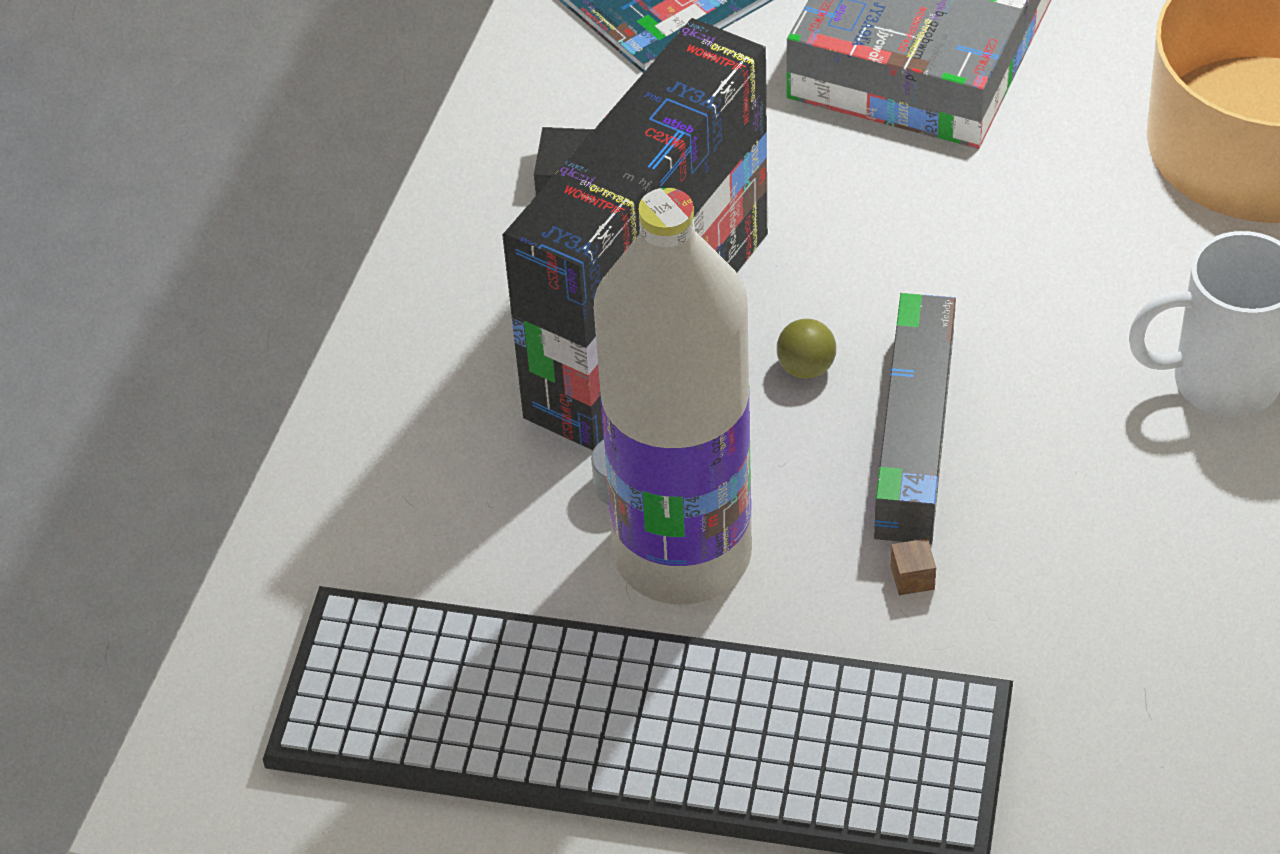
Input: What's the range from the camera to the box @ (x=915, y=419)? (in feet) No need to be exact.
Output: Approximately 6 ft.
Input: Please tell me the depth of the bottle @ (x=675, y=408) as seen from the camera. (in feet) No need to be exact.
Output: Approximately 5 ft.
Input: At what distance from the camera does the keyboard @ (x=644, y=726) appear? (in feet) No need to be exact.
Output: Approximately 6 ft.
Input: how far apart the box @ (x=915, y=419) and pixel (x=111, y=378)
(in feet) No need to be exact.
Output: Approximately 4 ft.
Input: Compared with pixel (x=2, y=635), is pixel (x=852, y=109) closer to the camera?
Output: Yes.
